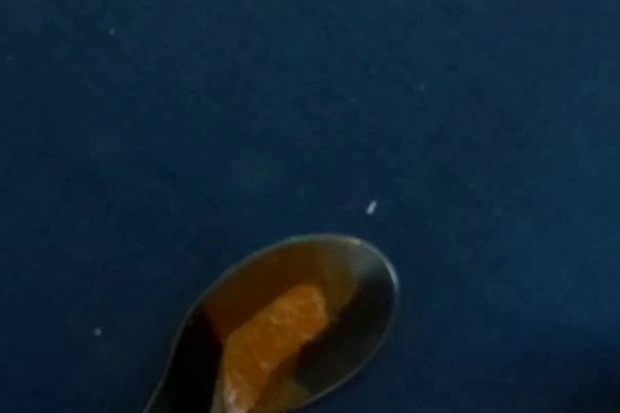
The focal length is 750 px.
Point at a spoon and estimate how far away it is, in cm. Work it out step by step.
Pixel: (289, 323)
Edges: (225, 271), (308, 403)
Size in pixels = sqrt((308 - 225)**2 + (403 - 271)**2) = 156 px
True size ~ 3.4 cm
Depth = focal length * true size / size in pixels = 750 * 3.4 / 156 = 16.3 cm
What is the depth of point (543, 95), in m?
0.16
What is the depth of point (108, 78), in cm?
16.2
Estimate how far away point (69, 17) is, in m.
0.16
